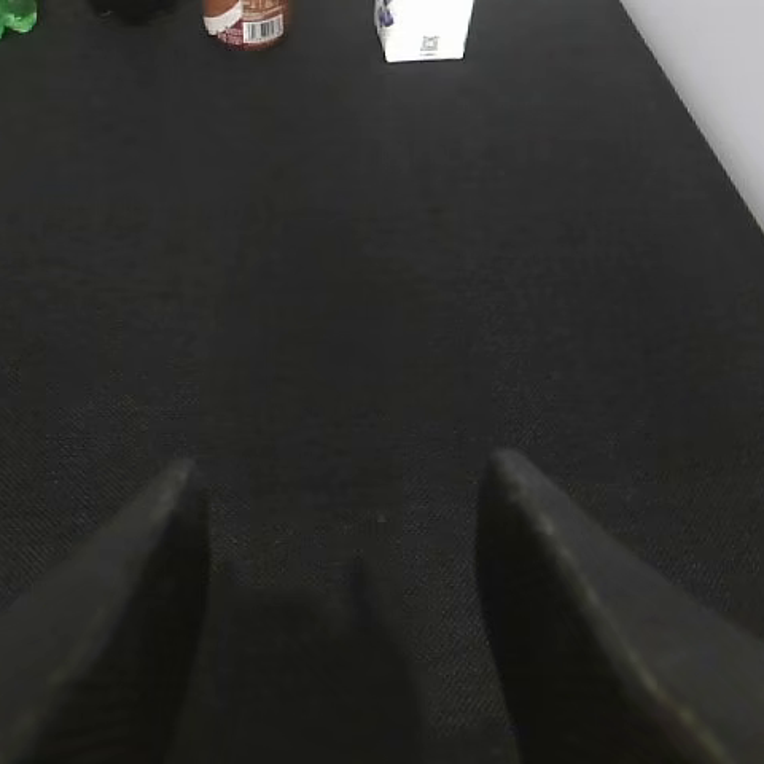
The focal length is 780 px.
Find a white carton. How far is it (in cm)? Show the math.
Pixel: (425, 27)
Opposite edges: (378, 31), (468, 31)
Span in pixels = 468 - 378 = 90 px
Physical span ≈ 5.5 cm
Depth = focal length · physical span / span in pixels = 780 · 5.5 / 90 = 47.7 cm
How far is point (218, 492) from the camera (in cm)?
30.0
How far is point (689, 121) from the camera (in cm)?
46.3
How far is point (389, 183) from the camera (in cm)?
41.4
